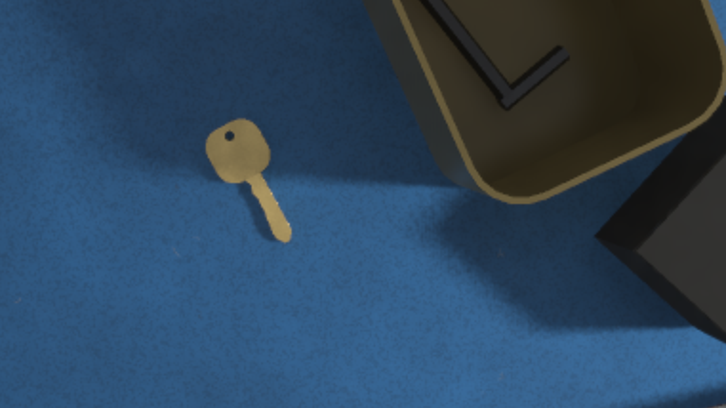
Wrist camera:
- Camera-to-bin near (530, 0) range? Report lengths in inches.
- Roughly 10.0 inches.
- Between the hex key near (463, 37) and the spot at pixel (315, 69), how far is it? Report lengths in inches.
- Roughly 2.3 inches.
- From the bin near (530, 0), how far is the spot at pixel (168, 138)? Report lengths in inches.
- Roughly 6.0 inches.
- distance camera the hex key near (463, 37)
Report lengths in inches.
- Roughly 9.7 inches.
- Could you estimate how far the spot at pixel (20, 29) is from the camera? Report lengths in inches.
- Roughly 9.6 inches.
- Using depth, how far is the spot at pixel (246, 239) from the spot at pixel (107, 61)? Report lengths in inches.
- Roughly 3.5 inches.
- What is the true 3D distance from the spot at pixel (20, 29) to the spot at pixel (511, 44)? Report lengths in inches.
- Roughly 7.6 inches.
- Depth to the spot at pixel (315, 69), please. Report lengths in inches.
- Roughly 10.0 inches.
